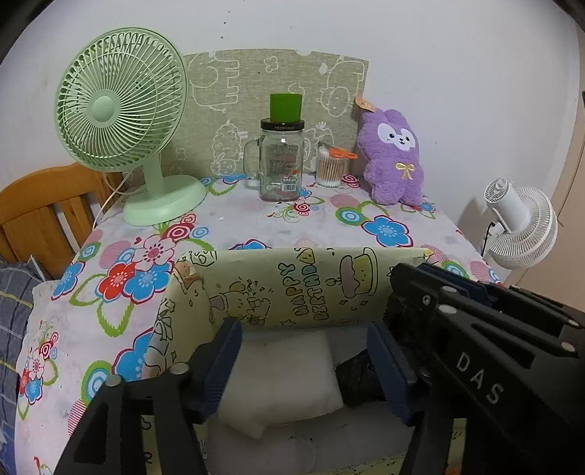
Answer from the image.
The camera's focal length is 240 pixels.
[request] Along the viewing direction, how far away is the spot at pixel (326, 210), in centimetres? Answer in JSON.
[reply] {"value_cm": 40.8}
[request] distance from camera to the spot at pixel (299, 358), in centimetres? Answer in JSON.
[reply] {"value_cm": 17.2}
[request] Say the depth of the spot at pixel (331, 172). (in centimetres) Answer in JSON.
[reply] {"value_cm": 47.1}
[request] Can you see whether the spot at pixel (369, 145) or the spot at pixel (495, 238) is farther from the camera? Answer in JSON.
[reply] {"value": "spot at pixel (495, 238)"}
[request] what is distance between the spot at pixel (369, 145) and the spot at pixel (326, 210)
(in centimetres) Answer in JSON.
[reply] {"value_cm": 17.0}
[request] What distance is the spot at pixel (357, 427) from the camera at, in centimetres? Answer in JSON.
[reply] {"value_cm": 13.9}
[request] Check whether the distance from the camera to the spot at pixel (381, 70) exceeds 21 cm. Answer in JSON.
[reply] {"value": true}
